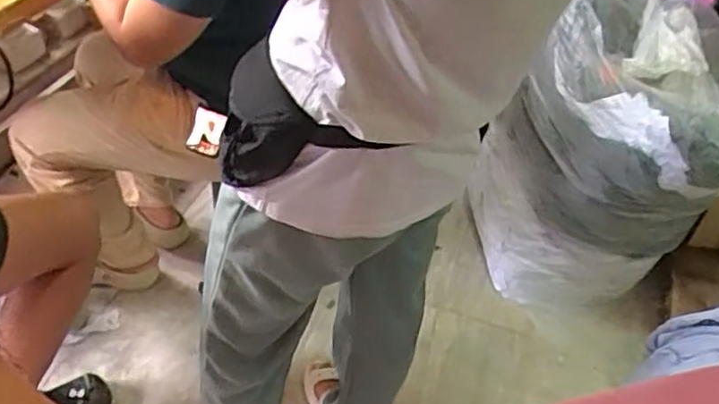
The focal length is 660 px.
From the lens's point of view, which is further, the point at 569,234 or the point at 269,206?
the point at 569,234

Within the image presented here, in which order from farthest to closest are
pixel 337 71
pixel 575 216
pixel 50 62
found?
pixel 50 62
pixel 575 216
pixel 337 71

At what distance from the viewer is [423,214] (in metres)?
0.739

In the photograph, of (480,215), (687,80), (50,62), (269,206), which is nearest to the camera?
(269,206)

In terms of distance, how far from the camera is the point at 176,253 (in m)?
1.557

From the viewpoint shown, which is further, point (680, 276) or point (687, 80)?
point (680, 276)

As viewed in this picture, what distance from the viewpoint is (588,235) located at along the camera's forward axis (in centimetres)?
142.5

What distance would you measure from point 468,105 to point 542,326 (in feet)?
3.538

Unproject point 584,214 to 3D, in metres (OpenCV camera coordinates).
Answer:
(0.482, 0.026, 1.382)

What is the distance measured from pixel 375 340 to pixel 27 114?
28.44 inches

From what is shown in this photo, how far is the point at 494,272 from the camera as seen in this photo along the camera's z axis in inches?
62.29

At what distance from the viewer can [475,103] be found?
2.038 feet

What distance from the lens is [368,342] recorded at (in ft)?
3.497

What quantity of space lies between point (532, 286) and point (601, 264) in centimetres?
16.9

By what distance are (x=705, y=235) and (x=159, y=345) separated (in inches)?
52.82

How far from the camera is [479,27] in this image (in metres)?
0.523

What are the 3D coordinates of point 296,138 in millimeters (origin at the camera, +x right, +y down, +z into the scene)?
(-60, -61, 630)

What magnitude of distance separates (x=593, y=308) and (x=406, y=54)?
1214 millimetres

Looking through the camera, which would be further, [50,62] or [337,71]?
[50,62]

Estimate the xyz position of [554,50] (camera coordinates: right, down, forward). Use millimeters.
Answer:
(436, -339, 1423)

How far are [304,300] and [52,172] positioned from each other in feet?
2.057

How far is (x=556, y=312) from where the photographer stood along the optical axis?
5.218 ft

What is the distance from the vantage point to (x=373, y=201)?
0.682m
